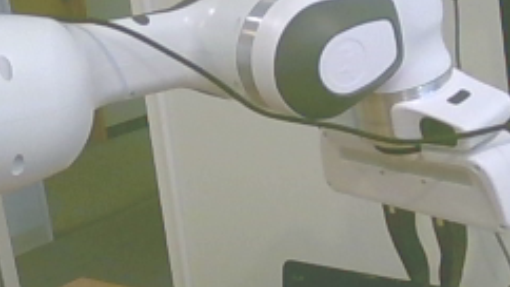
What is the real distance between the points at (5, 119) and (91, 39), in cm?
15.2
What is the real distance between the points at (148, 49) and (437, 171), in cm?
25.3
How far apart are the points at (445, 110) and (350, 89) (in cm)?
9.2
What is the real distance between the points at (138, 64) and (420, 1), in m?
0.215
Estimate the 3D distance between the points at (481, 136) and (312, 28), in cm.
15.8
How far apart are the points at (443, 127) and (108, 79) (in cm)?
25.3
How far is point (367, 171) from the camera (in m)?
0.740
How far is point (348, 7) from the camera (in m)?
0.576
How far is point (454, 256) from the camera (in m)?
0.717
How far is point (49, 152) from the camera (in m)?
0.485
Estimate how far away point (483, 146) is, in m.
0.631
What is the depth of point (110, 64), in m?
0.613
